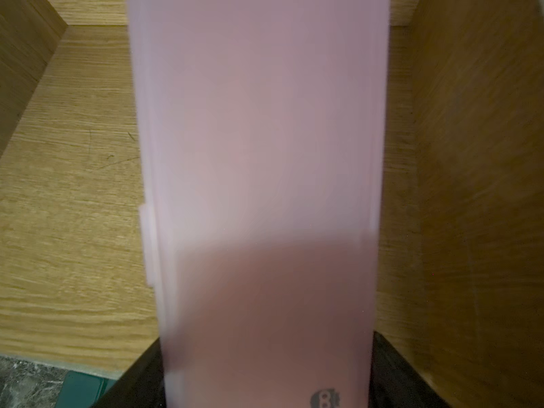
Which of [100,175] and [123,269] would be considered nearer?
[123,269]

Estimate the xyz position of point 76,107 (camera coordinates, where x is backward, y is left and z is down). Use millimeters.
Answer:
(-189, 164, -75)

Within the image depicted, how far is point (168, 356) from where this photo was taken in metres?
0.064

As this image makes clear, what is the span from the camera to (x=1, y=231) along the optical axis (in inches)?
6.29

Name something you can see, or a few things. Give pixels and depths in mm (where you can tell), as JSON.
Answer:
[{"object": "pink pencil case", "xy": [259, 159]}, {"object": "wooden shelf", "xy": [51, 211], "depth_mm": 162}]

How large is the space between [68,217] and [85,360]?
89 mm

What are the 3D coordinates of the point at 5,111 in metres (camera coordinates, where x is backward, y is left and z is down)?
(-0.174, 0.207, -0.067)

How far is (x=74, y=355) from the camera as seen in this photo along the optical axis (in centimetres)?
13.2

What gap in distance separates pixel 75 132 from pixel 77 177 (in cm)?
4.0

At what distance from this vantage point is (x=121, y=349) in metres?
0.131

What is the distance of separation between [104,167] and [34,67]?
11.4 centimetres

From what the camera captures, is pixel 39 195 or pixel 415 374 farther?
pixel 39 195

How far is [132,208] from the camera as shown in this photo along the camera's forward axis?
0.516 ft

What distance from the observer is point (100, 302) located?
0.460 feet

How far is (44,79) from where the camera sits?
0.197m

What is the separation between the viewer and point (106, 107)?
0.187 m

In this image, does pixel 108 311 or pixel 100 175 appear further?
pixel 100 175

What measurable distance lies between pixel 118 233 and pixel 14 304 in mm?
77
